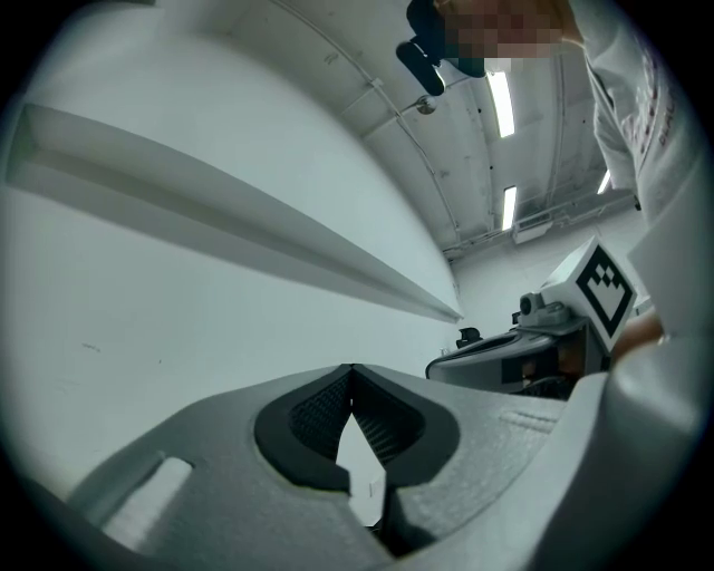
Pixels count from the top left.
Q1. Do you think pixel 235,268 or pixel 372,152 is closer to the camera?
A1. pixel 235,268

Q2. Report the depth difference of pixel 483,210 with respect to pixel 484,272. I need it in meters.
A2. roughly -0.9 m

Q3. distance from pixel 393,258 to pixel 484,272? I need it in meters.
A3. roughly 4.0 m

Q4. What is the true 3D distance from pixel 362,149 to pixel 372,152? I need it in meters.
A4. roughly 0.3 m

